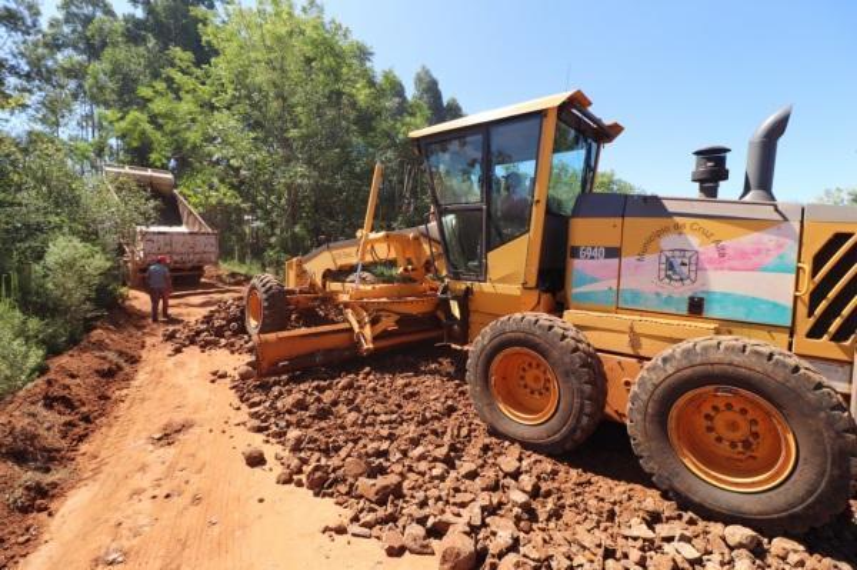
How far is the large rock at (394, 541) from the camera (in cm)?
262.3
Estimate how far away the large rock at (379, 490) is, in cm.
302.3
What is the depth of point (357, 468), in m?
3.258
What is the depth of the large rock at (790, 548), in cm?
255.9
